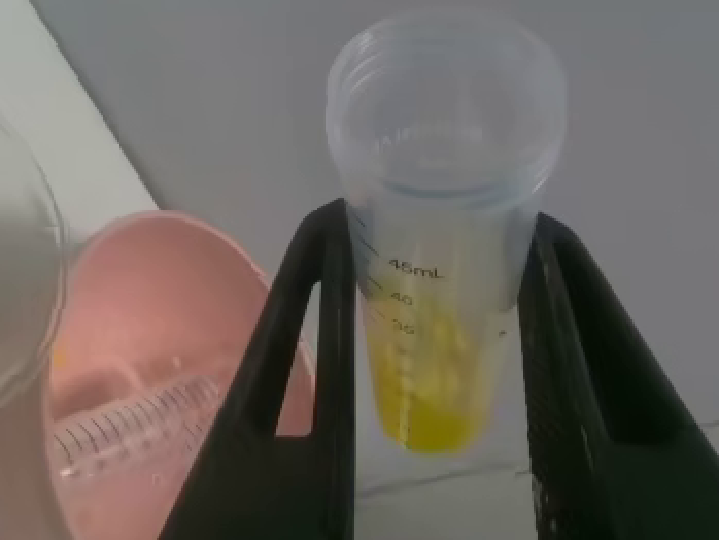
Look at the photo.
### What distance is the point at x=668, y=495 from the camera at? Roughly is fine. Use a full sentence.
Along the camera's viewing axis, the point at x=668, y=495 is 7 cm out.

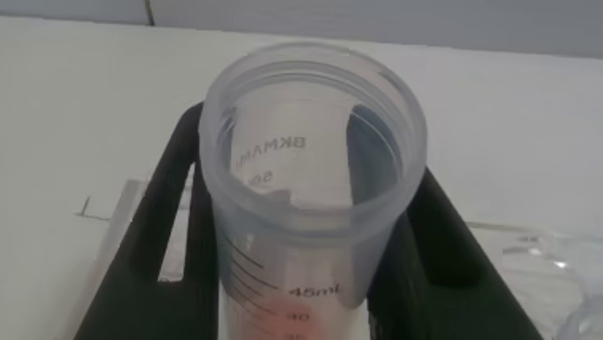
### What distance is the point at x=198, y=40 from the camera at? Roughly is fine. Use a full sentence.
Along the camera's viewing axis, the point at x=198, y=40 is 34 cm out.

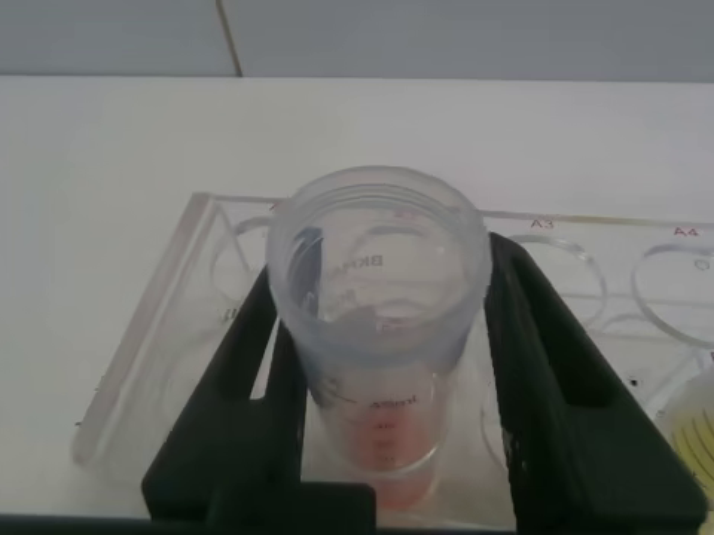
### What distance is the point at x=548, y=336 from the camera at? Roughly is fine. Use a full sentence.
Along the camera's viewing axis, the point at x=548, y=336 is 9 cm out.

